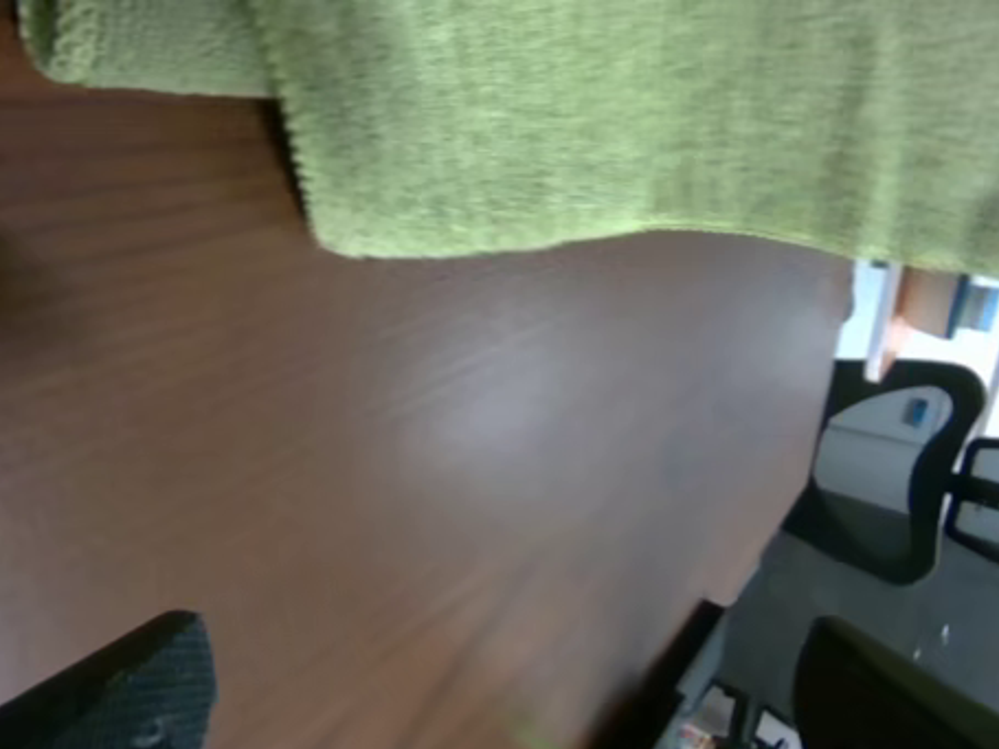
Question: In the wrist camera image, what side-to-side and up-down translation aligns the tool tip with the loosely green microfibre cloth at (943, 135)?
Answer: 0.100 metres right, 0.055 metres up.

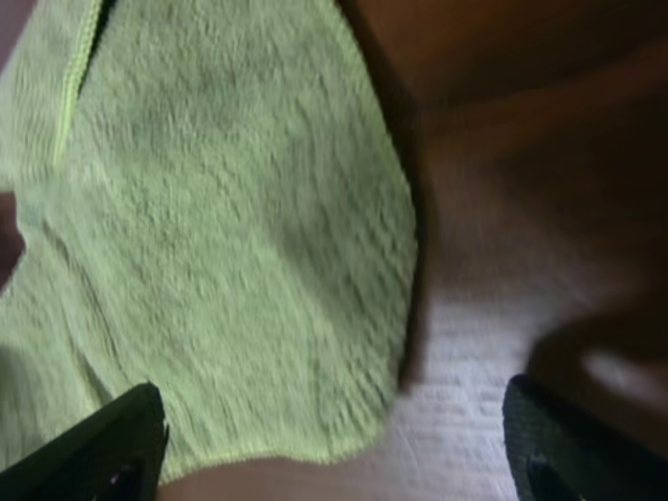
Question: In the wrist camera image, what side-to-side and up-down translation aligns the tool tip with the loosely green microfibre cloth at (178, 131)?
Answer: 0.041 metres left, 0.048 metres up.

